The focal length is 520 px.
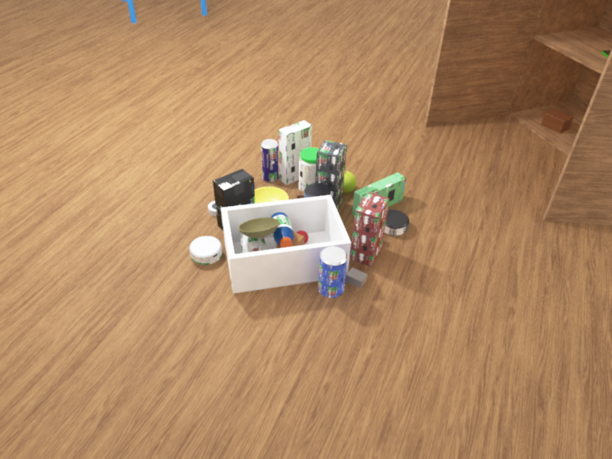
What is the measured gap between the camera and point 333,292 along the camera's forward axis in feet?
4.251

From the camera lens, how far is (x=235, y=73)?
2.317 meters

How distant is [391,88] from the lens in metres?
2.236

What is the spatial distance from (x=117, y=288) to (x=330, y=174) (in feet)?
2.111

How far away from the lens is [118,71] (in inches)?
90.59

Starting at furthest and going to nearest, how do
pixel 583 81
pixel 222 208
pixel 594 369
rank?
1. pixel 583 81
2. pixel 222 208
3. pixel 594 369

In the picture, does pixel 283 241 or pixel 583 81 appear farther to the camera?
pixel 583 81

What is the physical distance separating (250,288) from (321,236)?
28.0 centimetres

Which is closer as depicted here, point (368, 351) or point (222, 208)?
point (368, 351)

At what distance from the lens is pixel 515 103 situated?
205.2cm

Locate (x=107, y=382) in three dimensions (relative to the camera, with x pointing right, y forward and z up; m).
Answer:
(-0.424, 1.116, -0.326)

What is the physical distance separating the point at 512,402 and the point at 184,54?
6.771 feet

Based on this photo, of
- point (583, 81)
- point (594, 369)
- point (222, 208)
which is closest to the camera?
point (594, 369)

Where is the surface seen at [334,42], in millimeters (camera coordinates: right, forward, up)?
(144, 2620, 937)

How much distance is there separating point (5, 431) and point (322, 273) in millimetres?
734

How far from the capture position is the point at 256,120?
78.57 inches

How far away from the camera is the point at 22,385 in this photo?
1.105m

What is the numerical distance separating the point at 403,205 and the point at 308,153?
13.11 inches

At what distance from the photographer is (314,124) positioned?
198.3cm

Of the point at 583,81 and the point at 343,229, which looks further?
the point at 583,81

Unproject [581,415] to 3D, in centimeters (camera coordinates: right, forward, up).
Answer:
(57.1, 108.2, -38.4)

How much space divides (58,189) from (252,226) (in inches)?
27.08

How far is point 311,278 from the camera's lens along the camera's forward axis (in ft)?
4.413
